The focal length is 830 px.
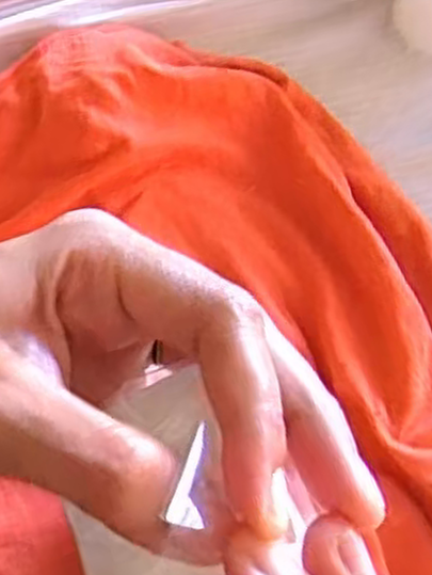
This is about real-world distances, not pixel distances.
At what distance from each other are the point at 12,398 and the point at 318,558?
0.223 feet

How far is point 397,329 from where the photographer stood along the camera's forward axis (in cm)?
29.4

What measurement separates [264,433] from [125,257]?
52 millimetres

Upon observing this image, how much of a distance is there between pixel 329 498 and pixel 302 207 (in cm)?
14.5

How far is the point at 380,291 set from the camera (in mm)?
296

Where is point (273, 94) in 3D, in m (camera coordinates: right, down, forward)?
(0.022, -0.073, 0.312)

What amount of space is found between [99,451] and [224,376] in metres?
0.029

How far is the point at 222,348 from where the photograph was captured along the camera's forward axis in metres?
0.174

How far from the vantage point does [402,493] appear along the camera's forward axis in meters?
0.287

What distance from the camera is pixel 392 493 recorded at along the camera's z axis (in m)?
0.287

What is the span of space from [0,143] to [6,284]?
0.376 feet

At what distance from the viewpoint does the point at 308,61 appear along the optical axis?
333mm

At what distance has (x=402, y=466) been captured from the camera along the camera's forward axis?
0.943 feet

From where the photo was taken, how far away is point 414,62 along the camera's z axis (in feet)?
1.117

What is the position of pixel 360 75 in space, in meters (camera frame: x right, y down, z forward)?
(0.058, -0.086, 0.336)

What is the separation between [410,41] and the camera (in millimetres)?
337

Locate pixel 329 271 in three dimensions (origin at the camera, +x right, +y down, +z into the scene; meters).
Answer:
(0.039, -0.006, 0.301)

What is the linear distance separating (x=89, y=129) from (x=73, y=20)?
0.052 m
